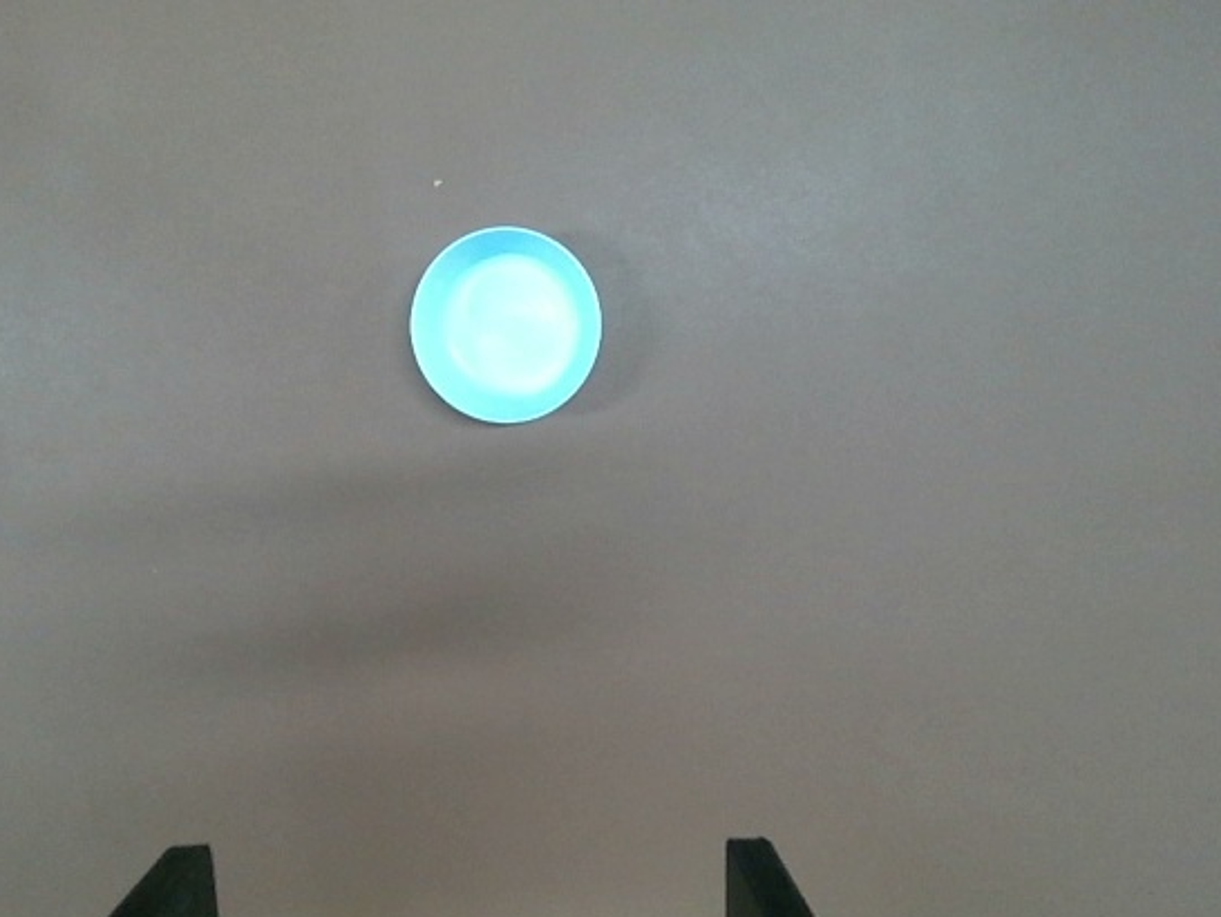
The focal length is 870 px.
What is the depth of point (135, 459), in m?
0.618
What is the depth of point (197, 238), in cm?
58.1
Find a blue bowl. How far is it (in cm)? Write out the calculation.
Location: (506, 318)
Endpoints: (505, 227), (505, 421)
Apparent size = 421 - 227 = 194 px
Real size ≈ 12.2 cm
Depth = focal length × real size / apparent size = 870 × 12.2 / 194 = 54.7 cm
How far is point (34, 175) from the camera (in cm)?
58.1
